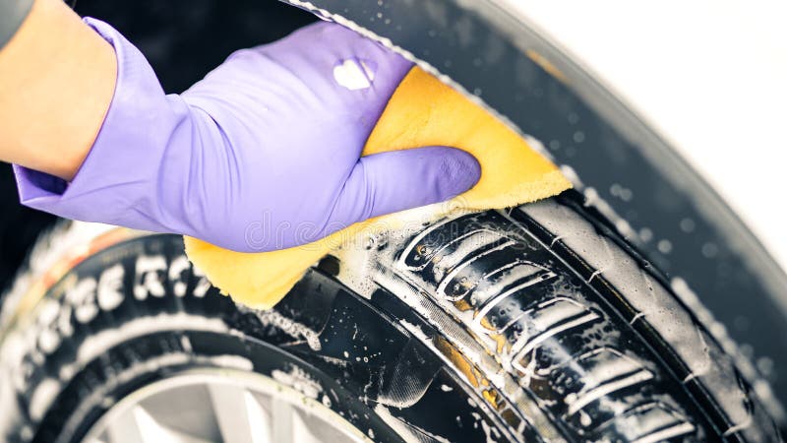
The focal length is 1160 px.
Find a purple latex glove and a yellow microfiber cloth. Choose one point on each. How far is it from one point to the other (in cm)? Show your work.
Purple latex glove: pixel (251, 149), depth: about 50.9 cm
Yellow microfiber cloth: pixel (397, 132), depth: about 52.7 cm
Offset across the image: about 6.5 cm
Depth offset = 52.7 - 50.9 = 1.8 cm
Distance = sqrt(offset across the image^2 + depth offset^2) = sqrt(6.5^2 + 1.8^2) = 6.7 cm
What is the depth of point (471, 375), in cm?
50.8
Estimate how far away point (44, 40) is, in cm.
43.5
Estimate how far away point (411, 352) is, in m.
0.524
